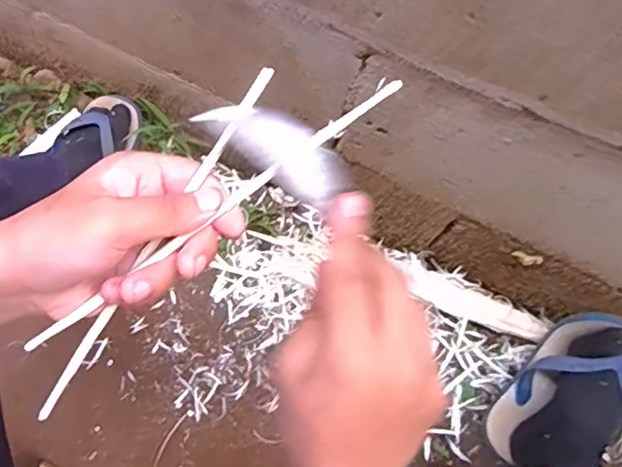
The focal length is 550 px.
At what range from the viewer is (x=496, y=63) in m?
0.424

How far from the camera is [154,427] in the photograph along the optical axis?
69.9 centimetres

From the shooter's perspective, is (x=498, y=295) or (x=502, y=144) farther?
(x=498, y=295)

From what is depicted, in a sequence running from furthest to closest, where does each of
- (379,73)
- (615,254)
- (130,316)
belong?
1. (130,316)
2. (615,254)
3. (379,73)

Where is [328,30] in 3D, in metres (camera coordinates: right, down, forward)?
(0.012, -0.171, 0.467)

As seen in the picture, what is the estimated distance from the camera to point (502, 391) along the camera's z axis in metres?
0.771

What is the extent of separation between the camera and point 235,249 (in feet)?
2.617

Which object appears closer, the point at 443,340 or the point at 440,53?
the point at 440,53

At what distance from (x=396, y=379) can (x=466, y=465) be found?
530mm

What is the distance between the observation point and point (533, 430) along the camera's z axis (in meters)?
0.723

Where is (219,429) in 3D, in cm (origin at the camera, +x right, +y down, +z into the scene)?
(-12.2, 25.2, 71.8)

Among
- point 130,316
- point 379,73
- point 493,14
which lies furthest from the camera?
point 130,316

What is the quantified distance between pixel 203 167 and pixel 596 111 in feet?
0.982

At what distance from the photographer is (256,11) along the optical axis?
48.4 cm

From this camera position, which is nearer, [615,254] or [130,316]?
[615,254]

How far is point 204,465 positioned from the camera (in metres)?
0.701

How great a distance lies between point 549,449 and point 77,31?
0.765 m

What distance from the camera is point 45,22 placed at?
692 millimetres

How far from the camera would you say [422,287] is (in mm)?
791

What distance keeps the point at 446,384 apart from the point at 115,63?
610 mm

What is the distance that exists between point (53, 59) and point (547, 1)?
0.706 meters

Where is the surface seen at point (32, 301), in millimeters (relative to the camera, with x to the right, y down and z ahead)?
(-141, 35, 261)

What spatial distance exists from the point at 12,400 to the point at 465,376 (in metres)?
0.587
